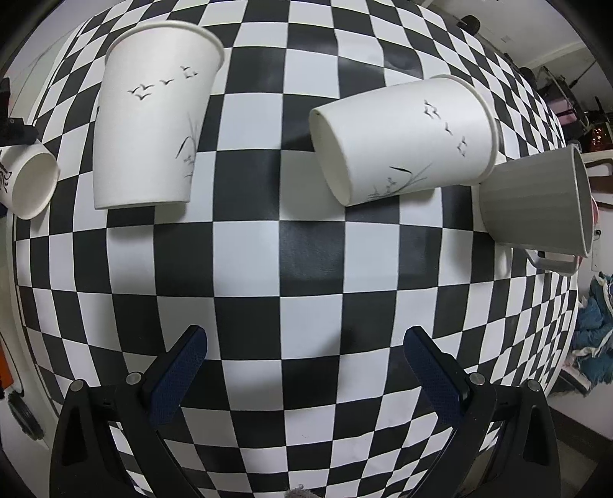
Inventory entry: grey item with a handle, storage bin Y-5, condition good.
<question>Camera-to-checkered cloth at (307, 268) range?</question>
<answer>14.2 centimeters</answer>
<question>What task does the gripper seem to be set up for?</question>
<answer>Picking up or arranging cups</answer>
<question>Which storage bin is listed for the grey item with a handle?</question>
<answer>Y-5</answer>
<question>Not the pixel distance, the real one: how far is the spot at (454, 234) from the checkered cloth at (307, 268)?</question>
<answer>12.1 centimeters</answer>
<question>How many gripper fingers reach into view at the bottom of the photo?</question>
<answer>Two gripper fingers are visible.</answer>
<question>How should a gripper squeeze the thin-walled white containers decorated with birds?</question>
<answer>Gently, to avoid crushing them</answer>
